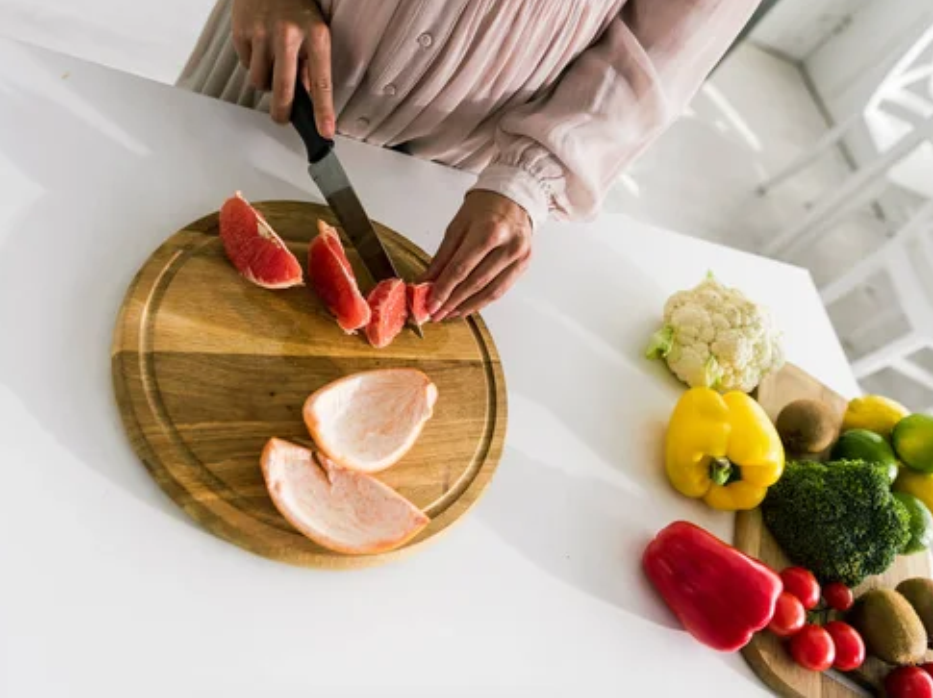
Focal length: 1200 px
How long would the kiwi fruit located at [889, 627] be if I held it up to a ruler?
[a] 2.7 in [b] 1.8 in
[a]
Any idea how wide the yellow bell pepper located at [722, 448] is?
[a] 7.5 in [b] 3.7 in
[b]
What's the depth to the yellow bell pepper located at [722, 448]?
[a] 37.5 in [b] 22.6 in
[a]
real length of the red bell pepper located at [710, 585]?
[a] 2.3 in [b] 7.6 in [c] 4.2 in [d] 13.9 in
[c]
Planning a pinch grasp on the broccoli floret: how wide is it?
[a] 1.1 in [b] 0.5 in [c] 2.2 in [d] 4.6 in
[d]
To pick up the kiwi fruit located at [889, 627], how wide is it across?
[a] 3.0 in [b] 1.9 in
[b]
